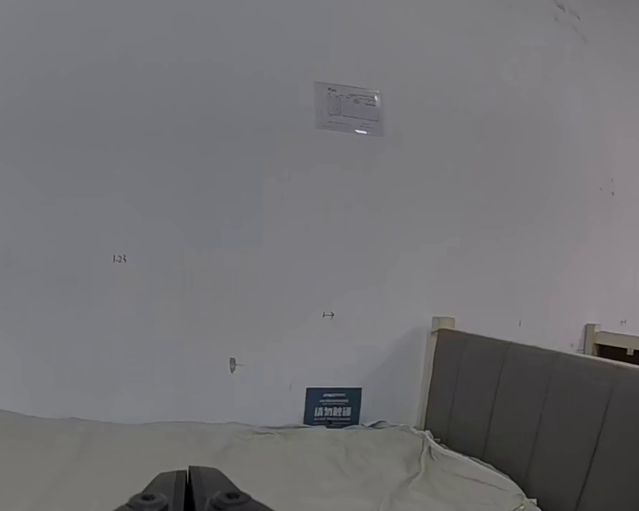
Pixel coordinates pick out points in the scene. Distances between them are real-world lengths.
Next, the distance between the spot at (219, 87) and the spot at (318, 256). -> 0.59 metres.
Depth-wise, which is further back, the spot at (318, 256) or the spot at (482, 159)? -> The spot at (482, 159).
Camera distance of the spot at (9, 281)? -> 0.95 metres.
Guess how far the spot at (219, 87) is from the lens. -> 1.17 metres.
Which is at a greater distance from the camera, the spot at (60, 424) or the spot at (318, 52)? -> The spot at (318, 52).
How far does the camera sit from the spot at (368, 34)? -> 1.33 metres.
